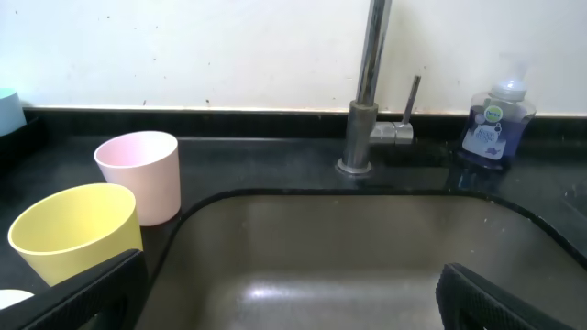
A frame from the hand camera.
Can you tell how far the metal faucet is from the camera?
roughly 39.9 cm
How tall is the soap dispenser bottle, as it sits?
roughly 13.6 cm
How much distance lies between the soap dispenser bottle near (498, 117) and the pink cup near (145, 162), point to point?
roughly 47.3 cm
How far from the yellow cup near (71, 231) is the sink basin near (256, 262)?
roughly 25.5 cm
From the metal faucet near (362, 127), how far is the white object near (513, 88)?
roughly 21.9 cm
